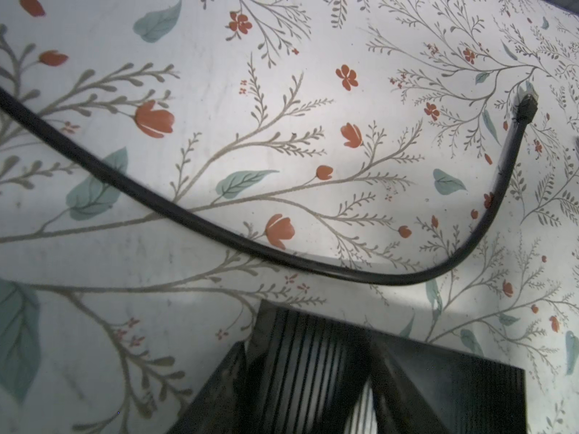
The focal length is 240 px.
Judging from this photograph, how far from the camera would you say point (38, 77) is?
10.6 centimetres

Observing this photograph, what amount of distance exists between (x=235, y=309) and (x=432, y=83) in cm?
21.0

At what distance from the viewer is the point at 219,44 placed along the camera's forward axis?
135 mm

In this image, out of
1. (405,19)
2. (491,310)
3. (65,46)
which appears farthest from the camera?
(405,19)

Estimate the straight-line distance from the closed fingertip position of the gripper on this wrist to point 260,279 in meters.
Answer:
0.038

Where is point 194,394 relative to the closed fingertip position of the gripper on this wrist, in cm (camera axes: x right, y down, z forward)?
(-4.4, 1.4, 0.5)

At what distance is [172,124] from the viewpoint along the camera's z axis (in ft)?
0.388

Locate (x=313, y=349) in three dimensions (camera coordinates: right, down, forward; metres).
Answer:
(0.010, 0.048, 0.093)

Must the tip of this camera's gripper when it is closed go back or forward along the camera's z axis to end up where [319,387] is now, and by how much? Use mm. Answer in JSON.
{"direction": "back", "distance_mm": 24}

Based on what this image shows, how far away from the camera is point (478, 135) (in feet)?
0.631

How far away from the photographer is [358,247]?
135 mm

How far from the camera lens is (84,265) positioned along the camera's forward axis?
98 mm

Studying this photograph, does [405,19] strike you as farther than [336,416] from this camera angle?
Yes

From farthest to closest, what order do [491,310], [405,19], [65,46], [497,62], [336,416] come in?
[497,62], [405,19], [491,310], [65,46], [336,416]

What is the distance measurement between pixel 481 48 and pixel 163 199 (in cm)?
30.2

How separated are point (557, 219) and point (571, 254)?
0.101ft

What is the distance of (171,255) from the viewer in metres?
0.107

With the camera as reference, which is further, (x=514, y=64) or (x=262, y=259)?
(x=514, y=64)

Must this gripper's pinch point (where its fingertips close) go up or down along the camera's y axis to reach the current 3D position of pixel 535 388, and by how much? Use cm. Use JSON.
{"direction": "down", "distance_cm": 5.9}

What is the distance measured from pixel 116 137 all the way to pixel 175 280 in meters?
0.063

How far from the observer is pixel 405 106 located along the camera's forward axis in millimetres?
171

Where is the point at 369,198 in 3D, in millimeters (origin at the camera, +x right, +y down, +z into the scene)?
(49, -11, 145)

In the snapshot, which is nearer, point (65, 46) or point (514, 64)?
point (65, 46)

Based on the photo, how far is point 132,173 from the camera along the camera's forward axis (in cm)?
10.9

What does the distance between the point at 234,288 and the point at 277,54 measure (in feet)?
0.412

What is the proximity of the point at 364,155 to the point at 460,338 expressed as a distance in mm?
122

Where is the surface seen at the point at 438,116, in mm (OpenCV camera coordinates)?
(115, -73, 180)
